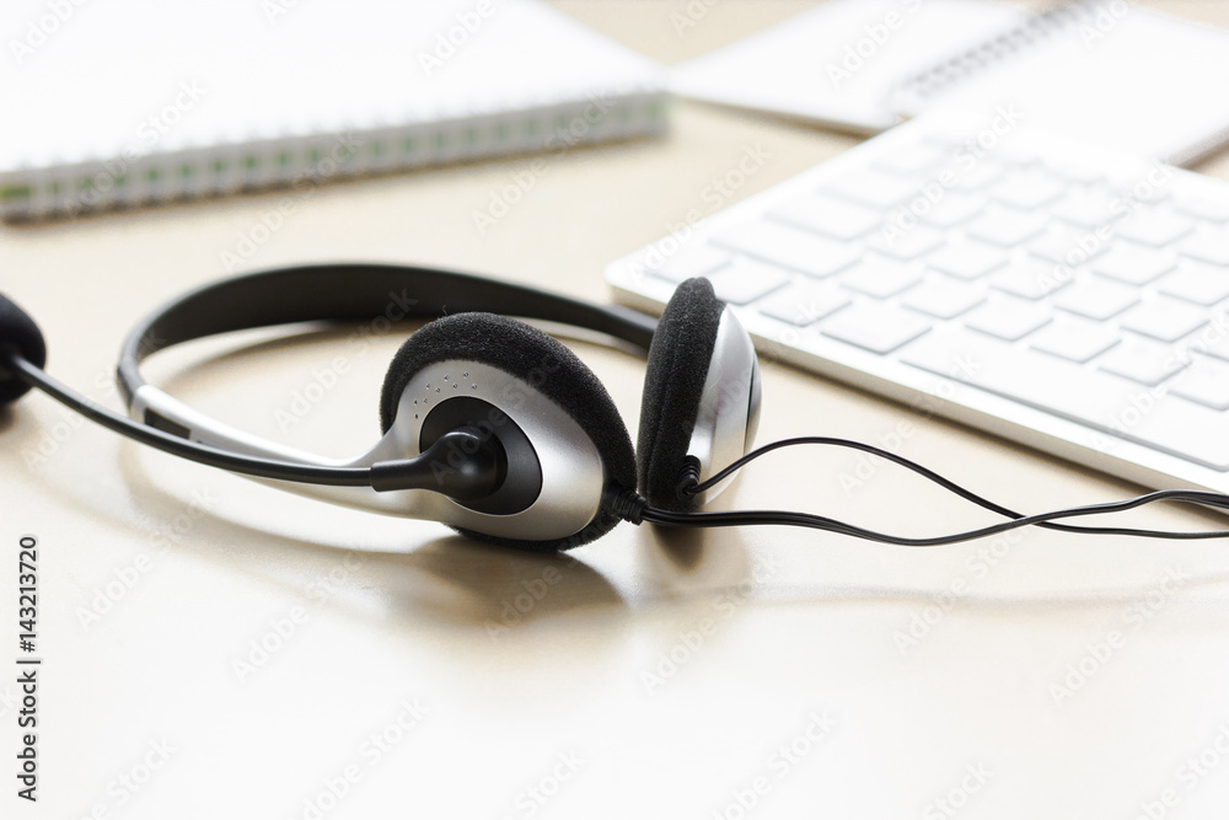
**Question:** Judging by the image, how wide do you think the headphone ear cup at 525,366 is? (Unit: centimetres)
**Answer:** 4.7 centimetres

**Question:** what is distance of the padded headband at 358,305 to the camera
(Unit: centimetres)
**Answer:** 45.3 centimetres

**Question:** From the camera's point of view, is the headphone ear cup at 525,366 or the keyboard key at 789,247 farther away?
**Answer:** the keyboard key

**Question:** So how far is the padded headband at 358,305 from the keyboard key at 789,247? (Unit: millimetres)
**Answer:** 105 millimetres

